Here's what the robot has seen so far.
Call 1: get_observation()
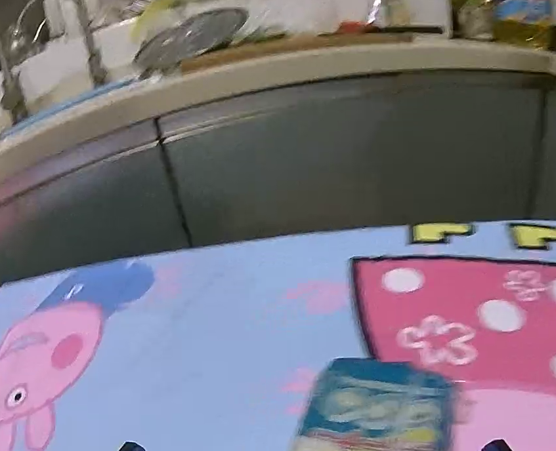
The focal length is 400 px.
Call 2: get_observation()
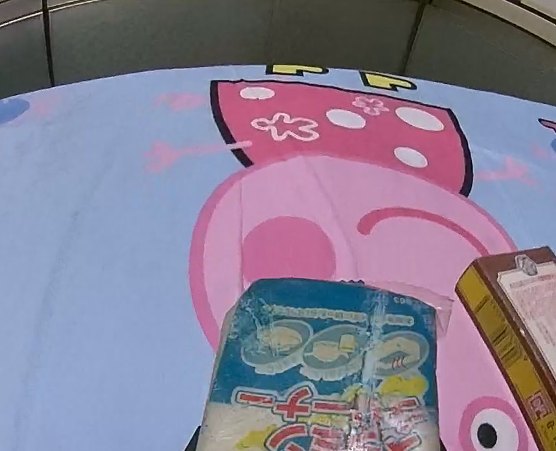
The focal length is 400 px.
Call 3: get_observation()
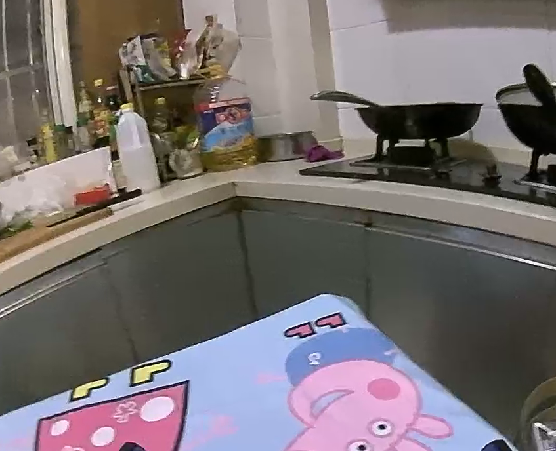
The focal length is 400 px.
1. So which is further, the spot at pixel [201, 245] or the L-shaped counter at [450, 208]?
the spot at pixel [201, 245]
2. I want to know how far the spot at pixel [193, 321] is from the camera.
roughly 99 cm
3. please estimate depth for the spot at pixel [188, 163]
roughly 122 cm
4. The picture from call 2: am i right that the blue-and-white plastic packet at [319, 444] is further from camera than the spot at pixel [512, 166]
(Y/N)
N
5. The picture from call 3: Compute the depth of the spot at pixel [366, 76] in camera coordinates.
roughly 128 cm
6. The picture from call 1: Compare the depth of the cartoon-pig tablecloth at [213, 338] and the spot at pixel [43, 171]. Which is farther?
the spot at pixel [43, 171]
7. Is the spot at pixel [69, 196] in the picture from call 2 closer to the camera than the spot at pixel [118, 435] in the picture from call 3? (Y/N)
Y
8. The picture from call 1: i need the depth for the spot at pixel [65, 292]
roughly 35 cm
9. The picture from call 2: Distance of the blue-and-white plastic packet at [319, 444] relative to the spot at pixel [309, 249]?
roughly 11 cm
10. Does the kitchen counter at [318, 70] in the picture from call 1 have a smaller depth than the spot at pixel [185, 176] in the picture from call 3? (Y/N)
Y
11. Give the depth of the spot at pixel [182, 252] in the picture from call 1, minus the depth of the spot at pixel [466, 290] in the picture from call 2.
19 cm
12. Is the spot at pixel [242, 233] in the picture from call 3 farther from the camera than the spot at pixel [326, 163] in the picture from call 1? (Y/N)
Y
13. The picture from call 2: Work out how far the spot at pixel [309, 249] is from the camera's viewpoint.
roughly 19 cm
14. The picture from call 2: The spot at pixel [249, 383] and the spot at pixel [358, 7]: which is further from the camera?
the spot at pixel [358, 7]
